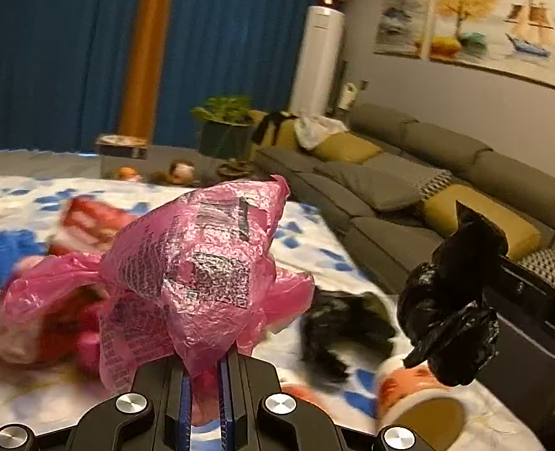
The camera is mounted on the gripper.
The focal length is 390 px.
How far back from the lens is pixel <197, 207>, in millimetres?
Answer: About 133 mm.
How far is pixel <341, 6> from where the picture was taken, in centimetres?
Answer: About 340.2 cm.
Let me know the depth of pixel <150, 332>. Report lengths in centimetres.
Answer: About 11.2 cm.
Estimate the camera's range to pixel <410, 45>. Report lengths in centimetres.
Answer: About 273.3 cm.
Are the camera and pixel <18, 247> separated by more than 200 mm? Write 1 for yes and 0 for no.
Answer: 1
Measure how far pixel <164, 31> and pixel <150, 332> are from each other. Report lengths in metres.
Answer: About 3.384 m.
